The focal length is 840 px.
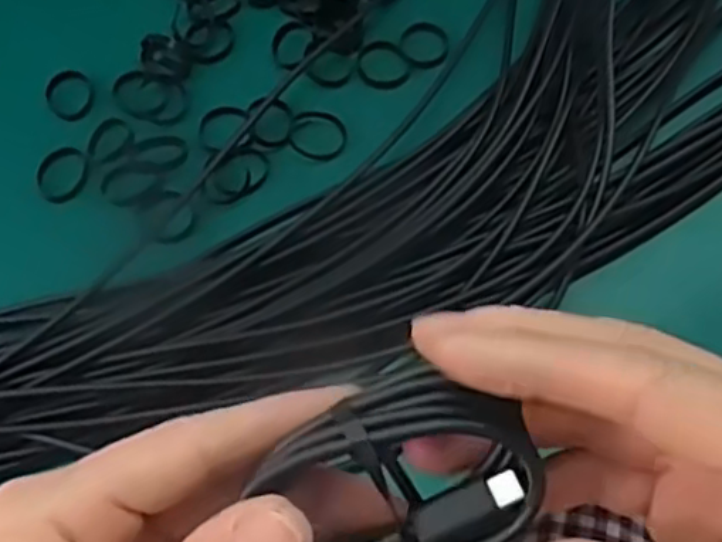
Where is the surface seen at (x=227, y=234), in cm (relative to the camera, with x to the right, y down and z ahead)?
(-5.8, -1.6, 36.4)

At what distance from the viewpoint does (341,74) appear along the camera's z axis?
1.349 feet

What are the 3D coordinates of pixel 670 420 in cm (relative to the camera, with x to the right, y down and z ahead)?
(6.3, 3.0, 17.2)

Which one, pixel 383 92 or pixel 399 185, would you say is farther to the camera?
pixel 383 92

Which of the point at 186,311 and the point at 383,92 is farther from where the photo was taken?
the point at 383,92

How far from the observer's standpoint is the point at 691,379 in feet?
0.562

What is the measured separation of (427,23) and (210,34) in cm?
10.9

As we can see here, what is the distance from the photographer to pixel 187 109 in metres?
0.403

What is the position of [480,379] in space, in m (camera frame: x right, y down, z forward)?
(0.026, 0.024, 0.183)

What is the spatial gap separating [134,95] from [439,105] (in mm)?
148

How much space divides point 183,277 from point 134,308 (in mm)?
24

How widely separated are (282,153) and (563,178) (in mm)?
127

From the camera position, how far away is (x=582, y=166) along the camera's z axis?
0.359 meters

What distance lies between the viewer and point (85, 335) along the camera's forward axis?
32.7 centimetres

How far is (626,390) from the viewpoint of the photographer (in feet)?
0.570

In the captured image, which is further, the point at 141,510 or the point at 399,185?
the point at 399,185

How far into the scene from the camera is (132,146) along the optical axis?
38.7 cm

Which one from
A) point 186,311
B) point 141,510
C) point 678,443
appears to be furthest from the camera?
point 186,311

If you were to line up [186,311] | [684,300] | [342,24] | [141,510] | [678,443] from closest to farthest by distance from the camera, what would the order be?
[678,443] < [141,510] < [186,311] < [684,300] < [342,24]

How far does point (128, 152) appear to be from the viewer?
387mm

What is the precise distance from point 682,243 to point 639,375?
247 mm

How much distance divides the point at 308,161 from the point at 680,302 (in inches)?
7.01

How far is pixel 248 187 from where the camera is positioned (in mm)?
379
